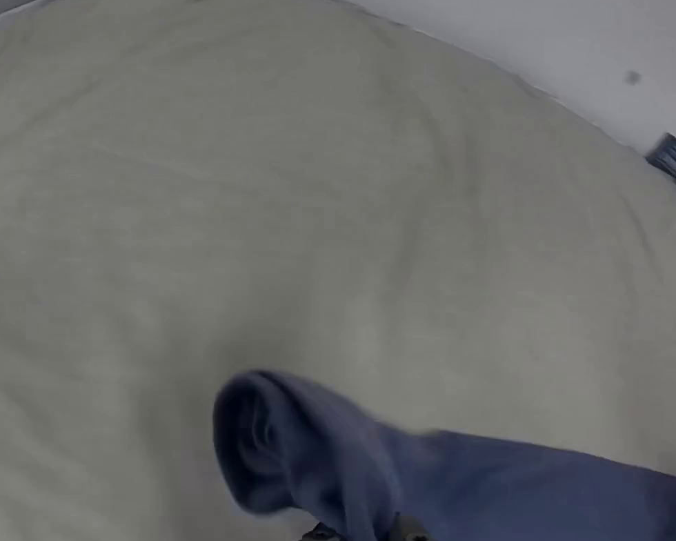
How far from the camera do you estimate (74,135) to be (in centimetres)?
30.7

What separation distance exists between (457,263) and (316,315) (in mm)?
137

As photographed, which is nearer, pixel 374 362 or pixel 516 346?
pixel 374 362

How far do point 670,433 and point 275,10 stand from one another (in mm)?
877

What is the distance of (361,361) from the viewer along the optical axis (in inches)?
9.62

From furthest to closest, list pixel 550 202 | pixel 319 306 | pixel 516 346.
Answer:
pixel 550 202, pixel 516 346, pixel 319 306

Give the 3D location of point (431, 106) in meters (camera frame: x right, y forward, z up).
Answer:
(0.122, 0.507, 0.229)

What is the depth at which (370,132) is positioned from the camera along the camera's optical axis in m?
0.41

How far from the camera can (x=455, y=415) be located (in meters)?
0.24

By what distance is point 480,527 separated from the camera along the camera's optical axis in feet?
0.59

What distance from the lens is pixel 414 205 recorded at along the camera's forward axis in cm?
35.3

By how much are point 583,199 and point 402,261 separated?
0.37m

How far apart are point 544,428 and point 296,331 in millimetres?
196

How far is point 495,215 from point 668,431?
0.979ft

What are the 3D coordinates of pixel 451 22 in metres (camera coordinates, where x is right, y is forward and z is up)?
(0.273, 0.892, 0.668)

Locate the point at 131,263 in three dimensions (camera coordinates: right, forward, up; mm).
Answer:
(-139, 246, 9)

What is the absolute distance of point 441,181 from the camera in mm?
389

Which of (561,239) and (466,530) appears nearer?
(466,530)

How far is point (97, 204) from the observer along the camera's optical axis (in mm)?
268

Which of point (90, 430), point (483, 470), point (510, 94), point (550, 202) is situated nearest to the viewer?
point (90, 430)

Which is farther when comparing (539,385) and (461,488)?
(539,385)

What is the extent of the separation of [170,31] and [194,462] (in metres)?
0.57

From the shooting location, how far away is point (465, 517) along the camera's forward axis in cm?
18.4
